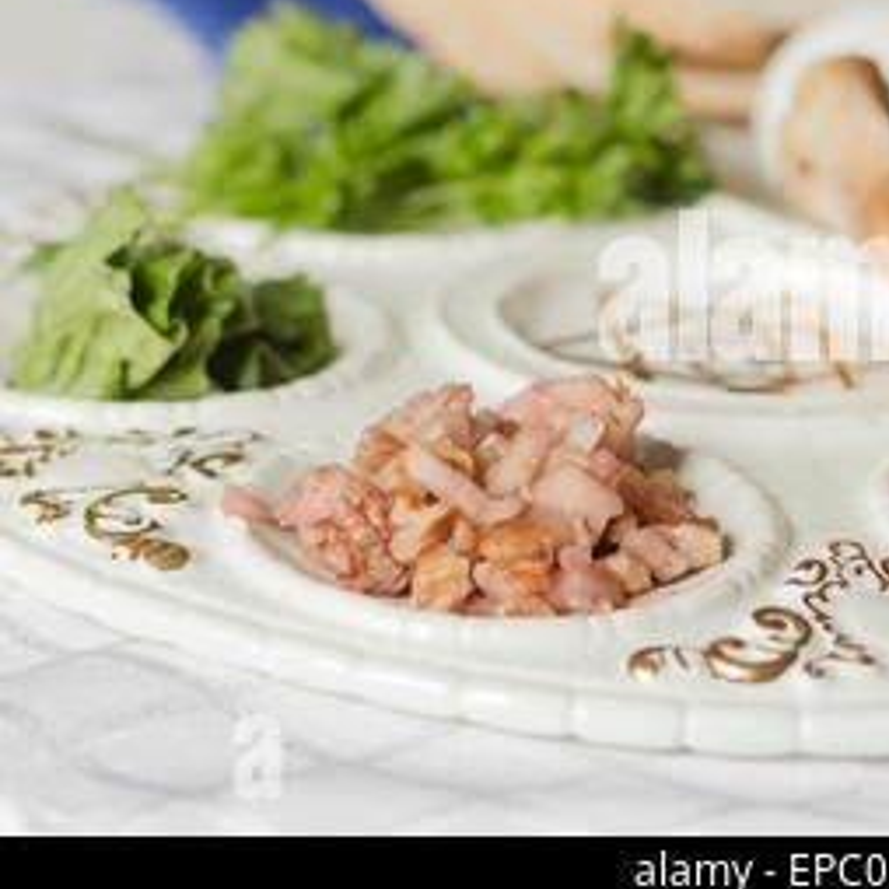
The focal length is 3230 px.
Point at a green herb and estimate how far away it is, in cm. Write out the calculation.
Location: (425, 134)
Edge pixels: (208, 127), (698, 148)
Span in the image = sqrt((698 - 208)**2 + (148 - 127)**2) = 490 px
Actual span ~ 11.5 cm
Depth = focal length * actual span / span in the image = 3230 * 11.5 / 490 = 75.8 cm
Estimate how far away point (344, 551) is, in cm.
56.4
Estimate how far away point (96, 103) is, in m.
0.886
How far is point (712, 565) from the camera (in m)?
0.576
